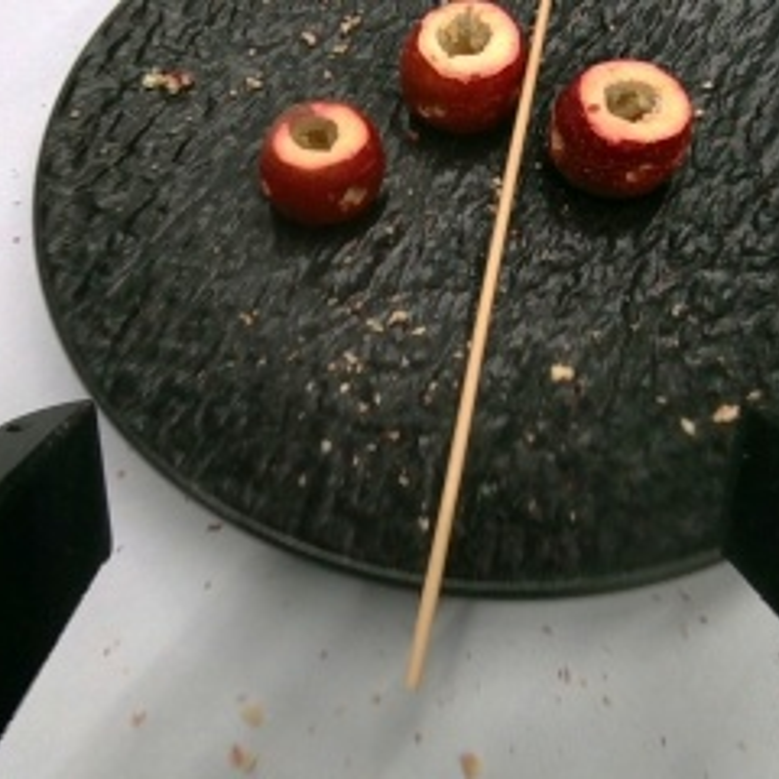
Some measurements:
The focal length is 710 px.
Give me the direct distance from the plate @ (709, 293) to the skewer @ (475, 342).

~2.1 inches

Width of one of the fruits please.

~1.1 inches

